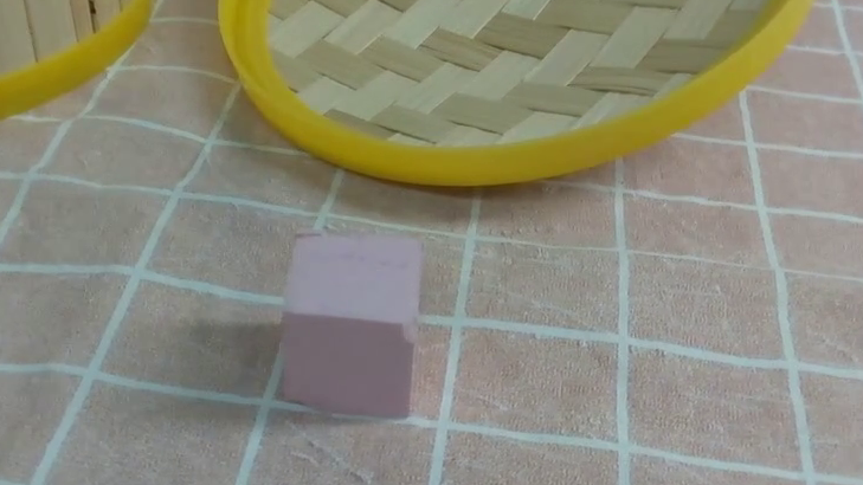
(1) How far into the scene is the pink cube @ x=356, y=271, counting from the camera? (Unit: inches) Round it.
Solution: 11
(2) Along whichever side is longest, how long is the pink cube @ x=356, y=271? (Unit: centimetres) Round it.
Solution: 5
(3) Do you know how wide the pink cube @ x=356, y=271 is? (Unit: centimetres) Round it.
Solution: 3
